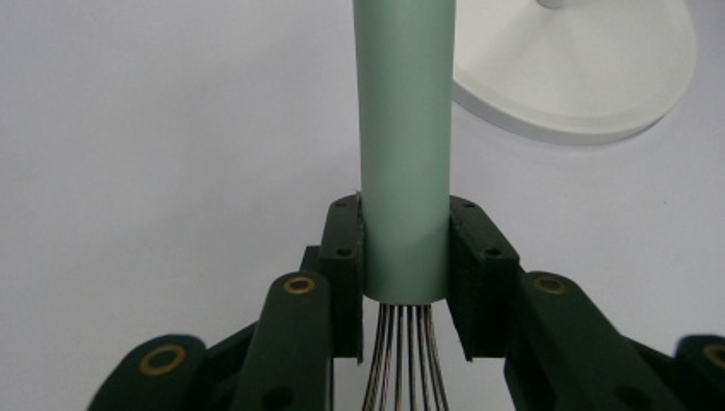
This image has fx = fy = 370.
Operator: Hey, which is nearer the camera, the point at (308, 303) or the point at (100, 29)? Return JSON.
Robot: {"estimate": "point at (308, 303)"}
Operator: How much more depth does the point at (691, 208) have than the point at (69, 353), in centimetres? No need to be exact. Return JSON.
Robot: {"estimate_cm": 6}
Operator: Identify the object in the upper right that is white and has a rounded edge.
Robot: It looks like a round, flat base or stand with a post rising from it.
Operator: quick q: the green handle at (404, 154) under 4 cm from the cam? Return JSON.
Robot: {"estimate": false}
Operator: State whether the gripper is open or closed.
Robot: The gripper is closed around an object.
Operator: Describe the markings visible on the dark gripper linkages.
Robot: Brass-coloured rings
